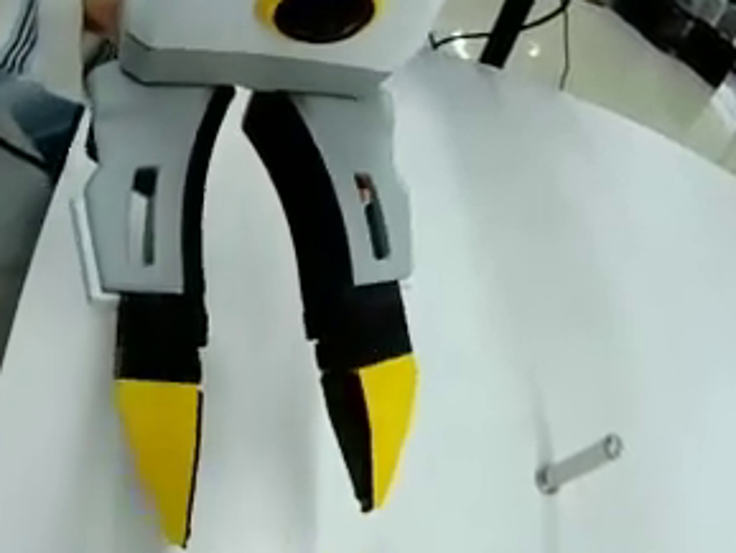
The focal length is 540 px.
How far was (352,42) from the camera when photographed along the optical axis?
12.5cm

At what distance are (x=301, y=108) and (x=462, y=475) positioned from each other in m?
0.193

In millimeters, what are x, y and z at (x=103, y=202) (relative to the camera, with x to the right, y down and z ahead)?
(-65, -20, 123)

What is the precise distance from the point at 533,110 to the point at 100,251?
19.12 inches

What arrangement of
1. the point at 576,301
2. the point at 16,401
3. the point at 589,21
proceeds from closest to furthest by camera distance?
1. the point at 16,401
2. the point at 576,301
3. the point at 589,21

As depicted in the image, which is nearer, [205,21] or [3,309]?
[205,21]

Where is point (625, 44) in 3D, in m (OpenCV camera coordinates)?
(2.064, -1.779, 3.527)

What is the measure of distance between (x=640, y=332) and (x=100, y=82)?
38.3cm

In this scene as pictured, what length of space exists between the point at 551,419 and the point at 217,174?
0.819 ft

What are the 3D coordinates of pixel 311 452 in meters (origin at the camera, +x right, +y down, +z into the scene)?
(-0.024, 0.081, 0.241)

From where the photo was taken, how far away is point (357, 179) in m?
0.164

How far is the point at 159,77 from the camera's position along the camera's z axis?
0.127 meters

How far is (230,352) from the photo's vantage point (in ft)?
0.844

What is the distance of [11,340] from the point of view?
221mm

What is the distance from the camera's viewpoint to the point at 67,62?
0.172 m

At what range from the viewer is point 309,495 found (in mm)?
228

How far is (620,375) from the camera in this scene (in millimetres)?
341

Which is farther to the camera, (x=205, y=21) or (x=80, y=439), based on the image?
(x=80, y=439)

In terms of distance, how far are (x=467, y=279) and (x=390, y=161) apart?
18.3 cm

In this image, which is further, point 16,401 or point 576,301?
point 576,301

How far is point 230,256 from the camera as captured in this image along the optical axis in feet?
0.957

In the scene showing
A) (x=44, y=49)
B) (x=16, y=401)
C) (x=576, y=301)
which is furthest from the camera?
(x=576, y=301)

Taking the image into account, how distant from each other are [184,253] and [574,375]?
0.271m
